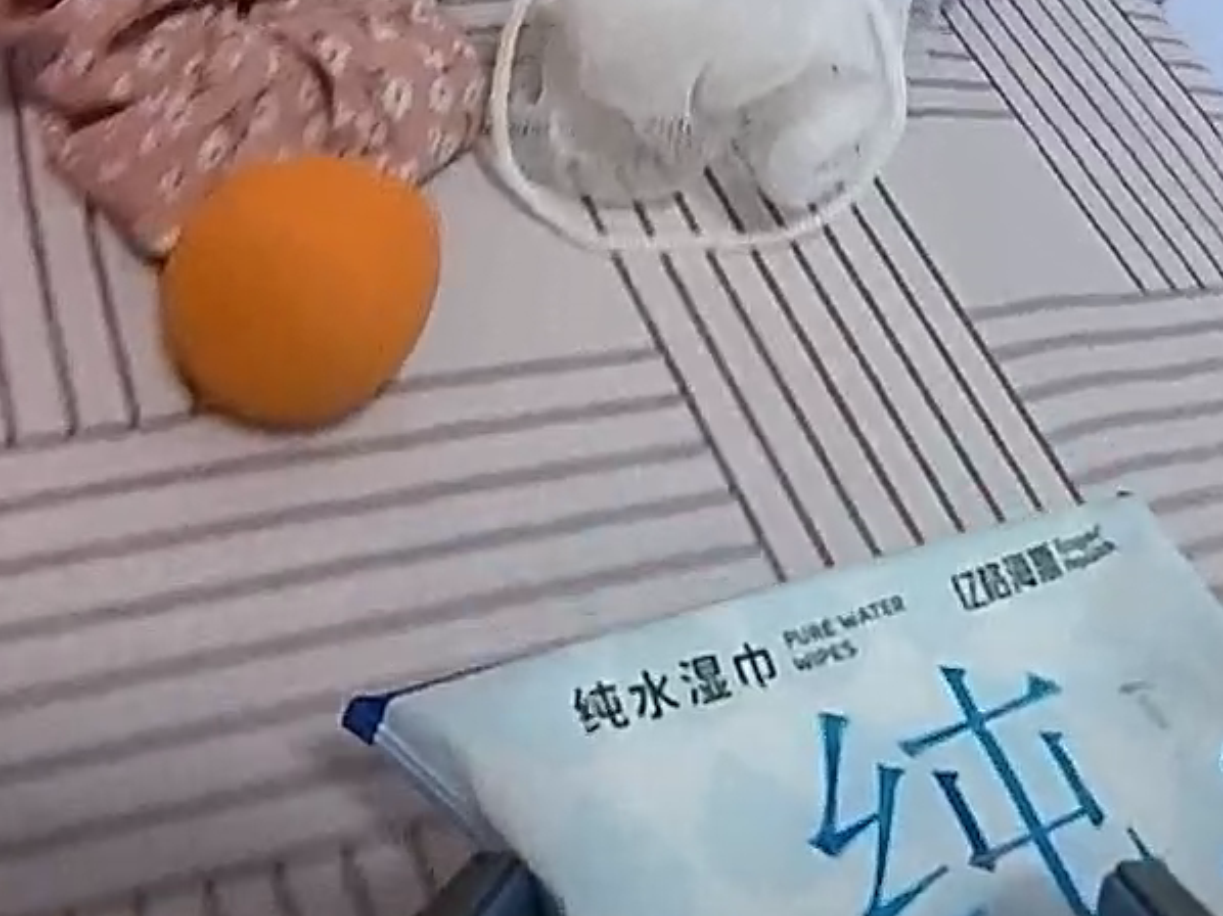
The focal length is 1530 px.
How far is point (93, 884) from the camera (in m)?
0.18
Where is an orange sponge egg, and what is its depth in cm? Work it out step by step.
Location: (299, 285)
Edge pixels: (299, 158), (299, 428)
Apparent size = 428 − 158 = 270 px
True size ≈ 4.1 cm
Distance = focal length × true size ÷ apparent size = 1530 × 4.1 ÷ 270 = 23.2 cm
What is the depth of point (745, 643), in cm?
18.5
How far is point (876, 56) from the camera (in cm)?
28.3
